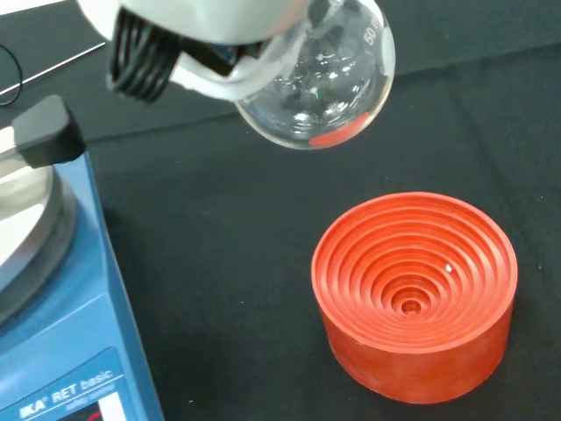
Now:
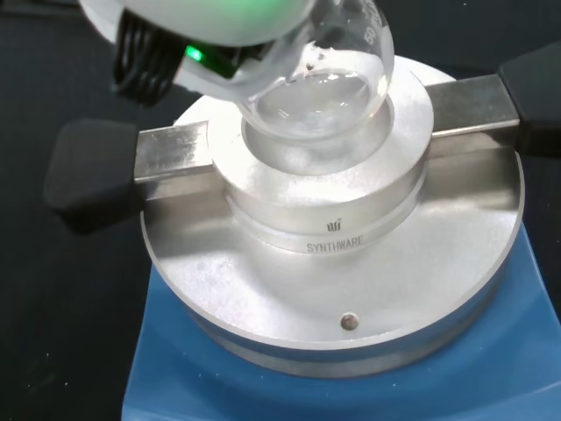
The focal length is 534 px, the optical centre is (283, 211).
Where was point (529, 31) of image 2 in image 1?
[166, 97]
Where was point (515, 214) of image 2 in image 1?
[41, 206]
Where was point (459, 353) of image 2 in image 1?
[38, 310]
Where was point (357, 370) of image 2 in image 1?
out of view
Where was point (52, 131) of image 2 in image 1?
out of view
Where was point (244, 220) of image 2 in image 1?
out of view
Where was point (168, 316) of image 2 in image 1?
out of view
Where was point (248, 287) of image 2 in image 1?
out of view
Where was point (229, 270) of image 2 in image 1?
out of view
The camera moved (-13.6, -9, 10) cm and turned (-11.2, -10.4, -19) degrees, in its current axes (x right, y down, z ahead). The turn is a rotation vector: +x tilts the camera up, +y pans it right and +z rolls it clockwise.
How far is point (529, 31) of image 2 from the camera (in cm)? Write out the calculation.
In image 1: (166, 97)
Lens distortion: small
With the camera's turn undone = (166, 97) rotated by (11.2, 10.4, 19) degrees = (322, -32)
Parallax in x = 322 - 529 = -207 px
Pixels from centre = 322 - 283 = 39 px
Depth = (focal length · move right - pixels from centre · move ahead) / parallax = (534 · (-13.6) - 39 · 10) / (-207) = (-7262.4 - 390) / (-207) = -7652.4 / (-207) = 37.0 cm
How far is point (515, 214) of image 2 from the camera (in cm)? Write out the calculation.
In image 1: (41, 206)
Lens distortion: small
With the camera's turn undone = (41, 206) rotated by (11.2, 10.4, 19) degrees = (174, 44)
Parallax in x = 174 - 515 = -341 px
Pixels from centre = 174 - 283 = -109 px
Depth = (focal length · move right - pixels from centre · move ahead) / parallax = (534 · (-13.6) - (-109) · 10) / (-341) = (-7262.4 - (-1090)) / (-341) = -6172.4 / (-341) = 18.1 cm
